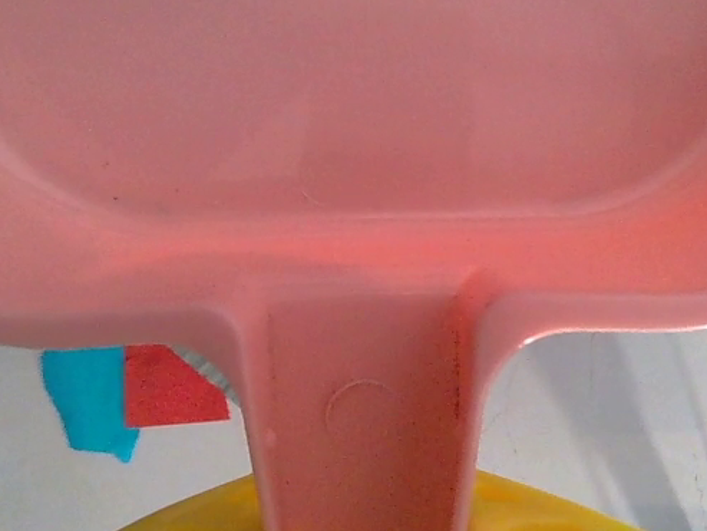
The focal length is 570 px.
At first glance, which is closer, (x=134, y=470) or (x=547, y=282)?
(x=547, y=282)

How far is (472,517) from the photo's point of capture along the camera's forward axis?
0.241 ft

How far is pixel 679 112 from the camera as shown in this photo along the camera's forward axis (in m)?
0.079

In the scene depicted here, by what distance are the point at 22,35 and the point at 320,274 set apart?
0.053m

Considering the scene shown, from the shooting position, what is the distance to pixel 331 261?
6.8 cm

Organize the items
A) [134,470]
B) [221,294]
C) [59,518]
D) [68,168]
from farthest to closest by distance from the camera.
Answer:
[134,470] > [59,518] > [68,168] > [221,294]

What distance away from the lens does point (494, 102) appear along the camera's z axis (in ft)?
0.261

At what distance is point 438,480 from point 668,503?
0.637 metres

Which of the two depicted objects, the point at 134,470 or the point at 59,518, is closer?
the point at 59,518

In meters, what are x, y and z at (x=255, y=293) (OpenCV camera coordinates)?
(-0.011, 0.003, 0.062)

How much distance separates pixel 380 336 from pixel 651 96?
0.053 meters

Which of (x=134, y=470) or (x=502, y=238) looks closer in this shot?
(x=502, y=238)

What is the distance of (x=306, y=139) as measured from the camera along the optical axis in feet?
0.265

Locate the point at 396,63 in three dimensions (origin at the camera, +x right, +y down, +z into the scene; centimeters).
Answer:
(0.6, -2.8, 7.8)

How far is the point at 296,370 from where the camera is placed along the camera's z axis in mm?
63

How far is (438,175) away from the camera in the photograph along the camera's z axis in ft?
0.268

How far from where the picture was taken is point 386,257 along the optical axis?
0.069 metres

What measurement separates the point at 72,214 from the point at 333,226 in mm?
37

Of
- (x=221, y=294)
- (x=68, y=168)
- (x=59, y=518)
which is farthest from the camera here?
(x=59, y=518)

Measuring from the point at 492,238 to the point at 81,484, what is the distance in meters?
0.332

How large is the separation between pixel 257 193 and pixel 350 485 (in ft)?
0.139

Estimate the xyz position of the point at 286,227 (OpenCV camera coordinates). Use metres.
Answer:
(-0.009, -0.005, 0.079)

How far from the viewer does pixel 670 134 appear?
0.262ft
